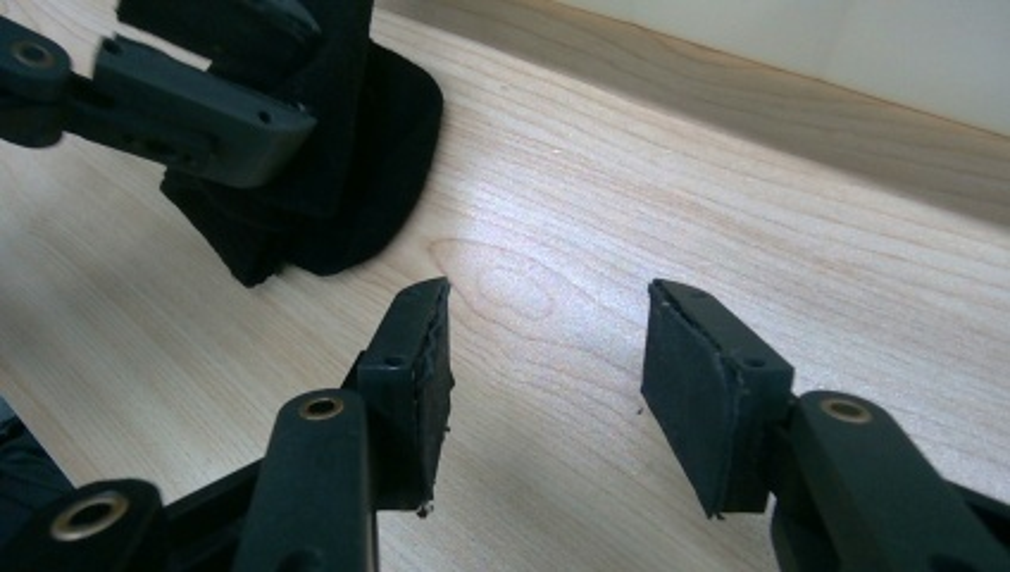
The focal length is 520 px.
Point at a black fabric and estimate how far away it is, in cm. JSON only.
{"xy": [363, 179], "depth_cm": 17.2}
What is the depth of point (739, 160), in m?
0.14
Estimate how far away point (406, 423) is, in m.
0.07
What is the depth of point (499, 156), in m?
0.17
